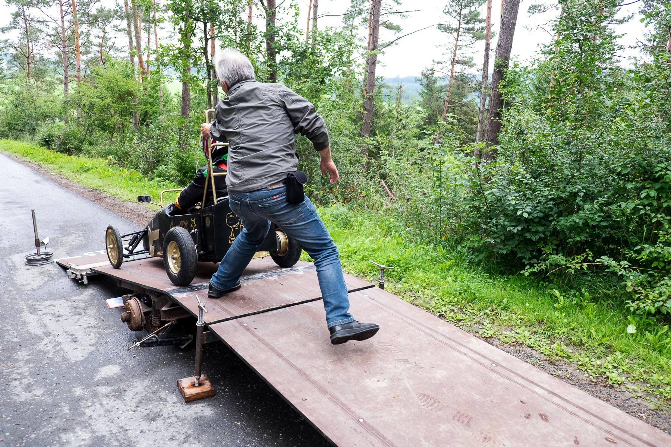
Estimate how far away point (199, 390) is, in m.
3.053
